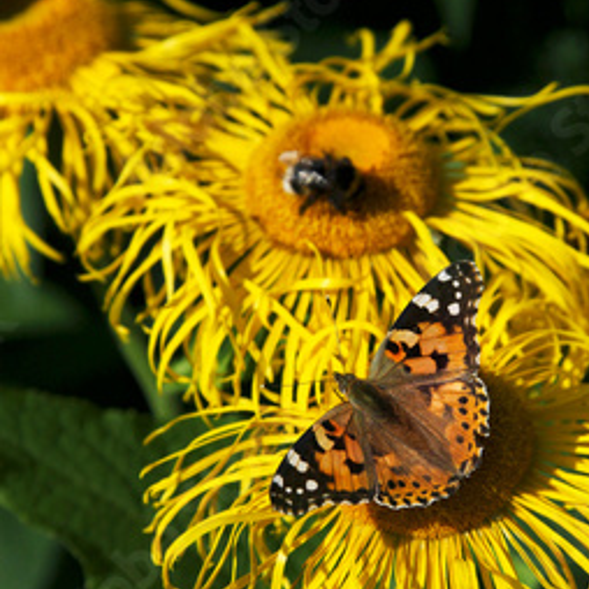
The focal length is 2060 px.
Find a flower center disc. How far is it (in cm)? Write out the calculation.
Position in the image: (339, 191)
Edge pixels: (246, 193), (439, 172)
Size in the image = sqrt((439 - 246)^2 + (193 - 172)^2) = 194 px
Actual size ≈ 3.9 cm
Depth = focal length * actual size / size in the image = 2060 * 3.9 / 194 = 41.4 cm
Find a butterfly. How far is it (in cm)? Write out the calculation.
Position in the image: (400, 411)
Edge pixels: (300, 515), (481, 279)
Size in the image = sqrt((481 - 300)^2 + (515 - 279)^2) = 297 px
Actual size ≈ 5.2 cm
Depth = focal length * actual size / size in the image = 2060 * 5.2 / 297 = 36.1 cm
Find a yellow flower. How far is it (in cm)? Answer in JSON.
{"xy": [439, 553], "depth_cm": 37.3}
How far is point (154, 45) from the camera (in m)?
0.470
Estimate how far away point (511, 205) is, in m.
0.429
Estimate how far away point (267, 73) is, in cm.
47.1
